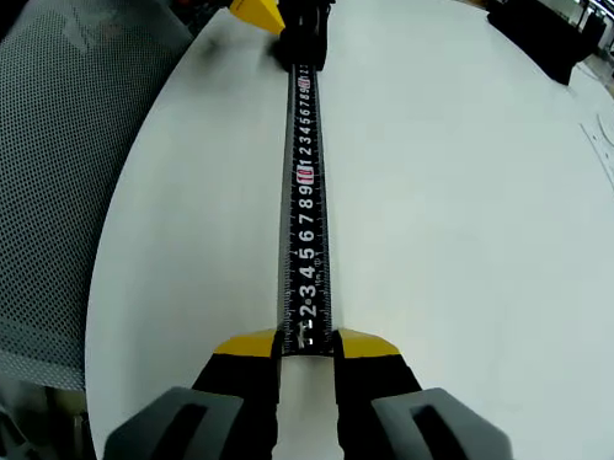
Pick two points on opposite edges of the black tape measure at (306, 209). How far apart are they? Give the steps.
Actual size ≈ 2.4 cm
Edges: (283, 209), (325, 209)
Size in the image = 325 - 283 = 42 px
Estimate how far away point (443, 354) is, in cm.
11.4
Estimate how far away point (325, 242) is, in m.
0.137
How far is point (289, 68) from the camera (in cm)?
22.5
